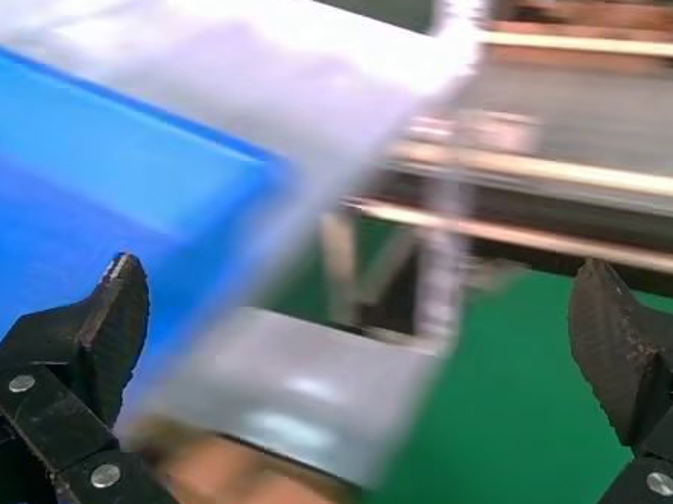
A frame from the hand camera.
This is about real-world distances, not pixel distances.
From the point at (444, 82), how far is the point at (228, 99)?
~186 mm
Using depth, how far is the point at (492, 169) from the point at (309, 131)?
~563 mm
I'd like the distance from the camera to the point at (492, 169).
~1006 mm
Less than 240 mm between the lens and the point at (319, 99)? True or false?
false
